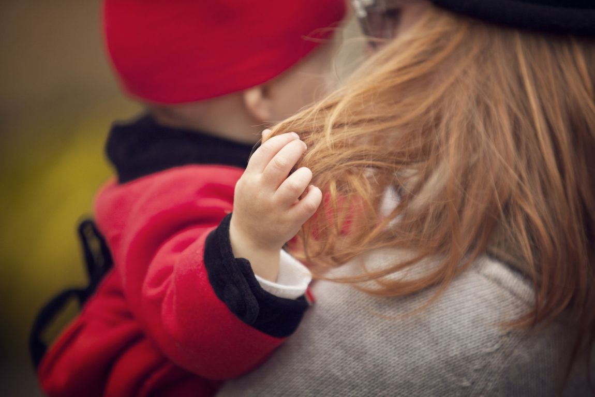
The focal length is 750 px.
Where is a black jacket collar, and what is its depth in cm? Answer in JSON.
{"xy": [167, 149], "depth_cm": 63.8}
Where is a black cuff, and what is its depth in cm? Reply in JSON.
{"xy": [248, 289], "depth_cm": 46.2}
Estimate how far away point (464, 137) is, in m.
0.496
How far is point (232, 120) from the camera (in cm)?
67.5
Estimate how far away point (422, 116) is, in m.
0.500
